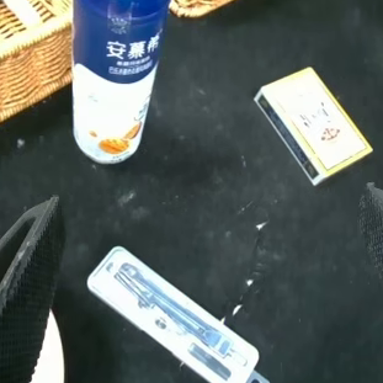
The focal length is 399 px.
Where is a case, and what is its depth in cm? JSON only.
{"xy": [176, 322], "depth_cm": 26.7}
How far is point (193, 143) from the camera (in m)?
0.332
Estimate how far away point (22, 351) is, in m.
0.086
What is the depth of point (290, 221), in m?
0.326
